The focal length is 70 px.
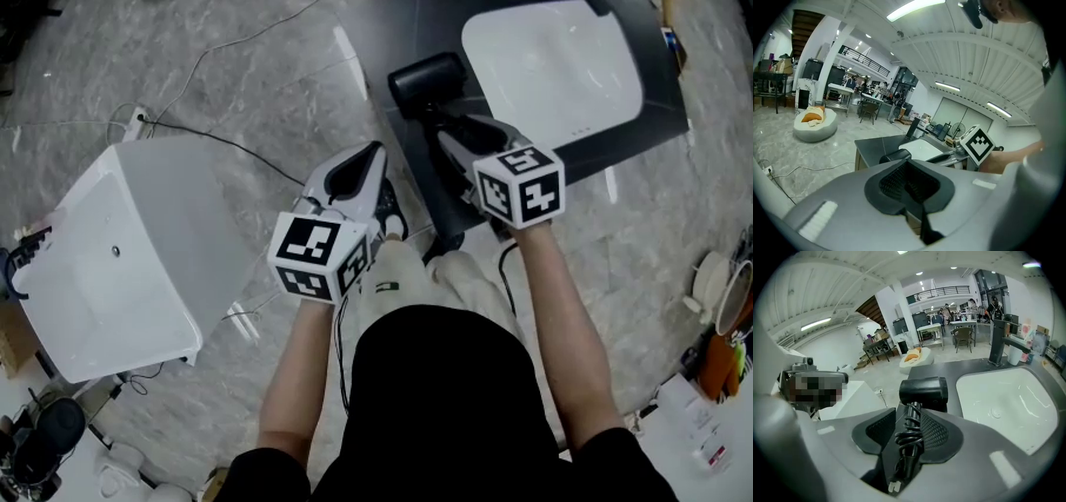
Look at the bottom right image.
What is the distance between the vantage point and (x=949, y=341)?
2350mm

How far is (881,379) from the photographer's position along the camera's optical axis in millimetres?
1990

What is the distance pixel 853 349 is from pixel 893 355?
300.5 cm

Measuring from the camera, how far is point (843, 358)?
3.265 m

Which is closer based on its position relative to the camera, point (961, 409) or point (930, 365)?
point (961, 409)

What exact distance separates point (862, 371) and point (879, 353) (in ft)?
4.000

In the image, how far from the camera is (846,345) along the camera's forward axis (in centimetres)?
339.0

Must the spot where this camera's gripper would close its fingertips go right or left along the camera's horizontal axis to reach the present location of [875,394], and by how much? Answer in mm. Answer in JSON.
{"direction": "left", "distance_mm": 512}

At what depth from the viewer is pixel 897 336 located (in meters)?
2.191

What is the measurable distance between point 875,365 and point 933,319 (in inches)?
114.74

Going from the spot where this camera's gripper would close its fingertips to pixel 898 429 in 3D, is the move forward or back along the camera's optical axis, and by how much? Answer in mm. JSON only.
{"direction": "forward", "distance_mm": 73}

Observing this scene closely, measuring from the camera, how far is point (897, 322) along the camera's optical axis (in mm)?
2427

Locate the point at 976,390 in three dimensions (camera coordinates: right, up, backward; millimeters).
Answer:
(214, -51, -183)

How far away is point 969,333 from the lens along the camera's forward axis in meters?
1.405

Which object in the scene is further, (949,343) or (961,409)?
(949,343)

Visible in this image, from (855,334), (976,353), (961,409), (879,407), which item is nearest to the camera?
(961,409)

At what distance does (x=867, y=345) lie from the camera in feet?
8.970

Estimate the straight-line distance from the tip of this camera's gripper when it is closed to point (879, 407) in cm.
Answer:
118.8

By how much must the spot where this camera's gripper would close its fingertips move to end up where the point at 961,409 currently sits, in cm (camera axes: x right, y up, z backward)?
(14.6, -4.3, -5.5)

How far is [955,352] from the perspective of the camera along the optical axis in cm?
186.5

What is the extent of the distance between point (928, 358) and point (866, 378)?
7.171 ft

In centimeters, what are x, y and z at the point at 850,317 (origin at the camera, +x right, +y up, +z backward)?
(-313.6, 303.9, -272.9)

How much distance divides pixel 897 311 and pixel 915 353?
3072 mm

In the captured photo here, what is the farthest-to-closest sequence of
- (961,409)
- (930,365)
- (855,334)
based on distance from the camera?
(855,334), (930,365), (961,409)

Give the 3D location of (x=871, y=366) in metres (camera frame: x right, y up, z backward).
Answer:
(-1.719, 0.355, -3.161)

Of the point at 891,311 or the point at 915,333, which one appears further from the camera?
the point at 891,311

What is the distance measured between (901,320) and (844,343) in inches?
140.13
